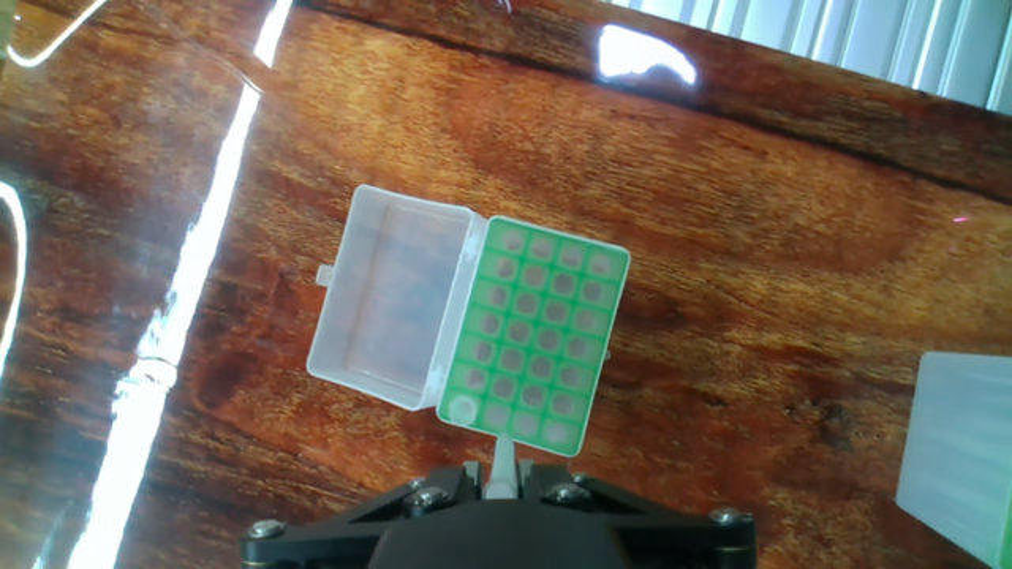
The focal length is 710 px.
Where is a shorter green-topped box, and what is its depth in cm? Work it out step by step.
Pixel: (472, 301)
Opposite edges: (438, 406), (485, 222)
Apparent size = sqrt((485 - 438)**2 + (406 - 222)**2) = 190 px
True size ~ 11.1 cm
Depth = focal length * true size / apparent size = 710 * 11.1 / 190 = 41.5 cm
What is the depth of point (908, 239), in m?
0.543
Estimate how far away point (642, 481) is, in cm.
54.1
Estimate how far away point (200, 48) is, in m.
0.556
